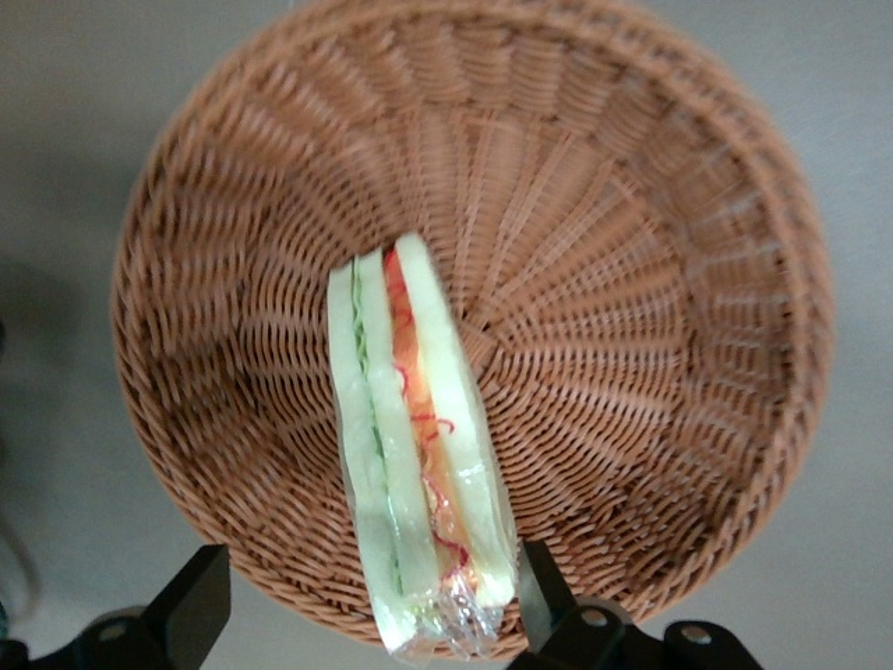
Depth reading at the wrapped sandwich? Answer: Approx. 18.7 cm
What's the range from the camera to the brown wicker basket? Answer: Approx. 24.7 cm
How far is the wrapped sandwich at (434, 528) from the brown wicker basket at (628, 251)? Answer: Approx. 14.9 cm
